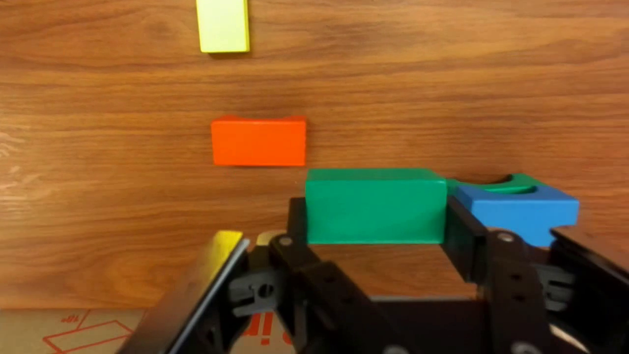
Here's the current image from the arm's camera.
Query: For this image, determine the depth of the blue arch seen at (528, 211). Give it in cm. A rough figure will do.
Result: Somewhere near 21 cm.
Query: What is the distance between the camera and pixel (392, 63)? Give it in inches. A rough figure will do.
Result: Maybe 10 in.
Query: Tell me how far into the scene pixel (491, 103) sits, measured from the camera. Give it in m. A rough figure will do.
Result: Around 0.25 m.
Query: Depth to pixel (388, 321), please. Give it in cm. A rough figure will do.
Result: The camera is 8 cm from pixel (388, 321).
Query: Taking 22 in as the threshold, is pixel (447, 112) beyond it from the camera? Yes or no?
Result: No
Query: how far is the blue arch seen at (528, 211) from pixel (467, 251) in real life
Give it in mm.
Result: The distance is about 99 mm.
